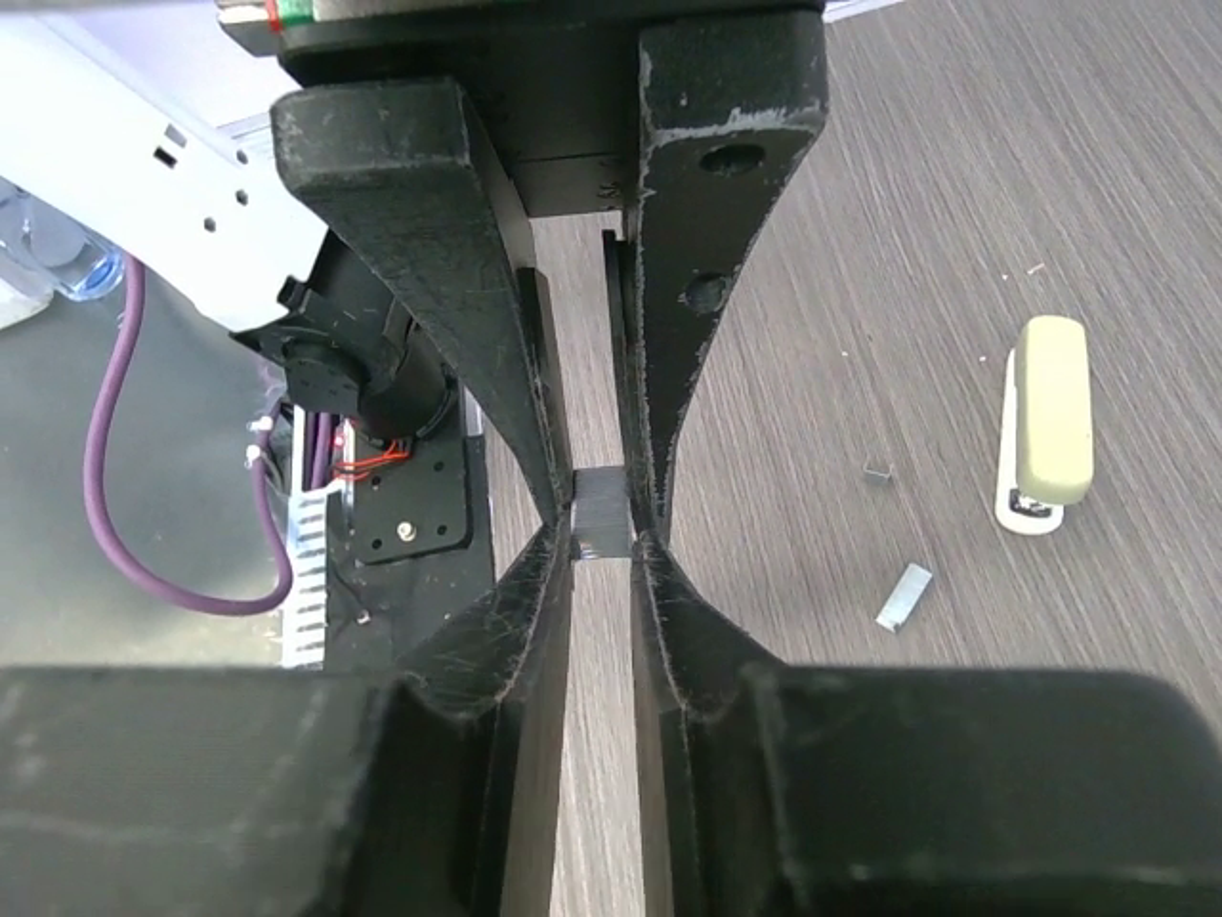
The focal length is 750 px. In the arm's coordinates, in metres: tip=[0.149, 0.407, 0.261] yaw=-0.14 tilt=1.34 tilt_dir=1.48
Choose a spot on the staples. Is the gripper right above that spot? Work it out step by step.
Staples: at (600, 516)
Where the gripper would land: (599, 548)
Error right in the image ≈ -0.001 m
Error up in the image ≈ 0.007 m
Image right, in the arm's axes = (cos(yaw), sin(yaw)) = (cos(-0.14), sin(-0.14)) = (0.990, -0.140)
Image up, in the arm's axes = (-sin(yaw), cos(yaw)) = (0.140, 0.990)
Move = error right · image right + error up · image up = -0.001 · (0.990, -0.140) + 0.007 · (0.140, 0.990) = (0.000, 0.007) m
New position = tip + move = (0.149, 0.407) + (0.000, 0.007) = (0.149, 0.414) m
Length of the move = √(0.000² + 0.007²) = 0.007 m
Lined up (within 0.02 m)? 0.007 < 0.02, so yes
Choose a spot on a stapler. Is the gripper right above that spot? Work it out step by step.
Stapler: at (1047, 425)
Where the gripper would land: (599, 548)
Error right in the image ≈ 0.163 m
Error up in the image ≈ 0.110 m
Image right, in the arm's axes = (cos(yaw), sin(yaw)) = (cos(-0.14), sin(-0.14)) = (0.990, -0.140)
Image up, in the arm's axes = (-sin(yaw), cos(yaw)) = (0.140, 0.990)
Move = error right · image right + error up · image up = 0.163 · (0.990, -0.140) + 0.110 · (0.140, 0.990) = (0.177, 0.086) m
New position = tip + move = (0.149, 0.407) + (0.177, 0.086) = (0.326, 0.493) m
Length of the move = √(0.177² + 0.086²) = 0.197 m
Lined up (within 0.02 m)? 0.197 ≥ 0.02, so no
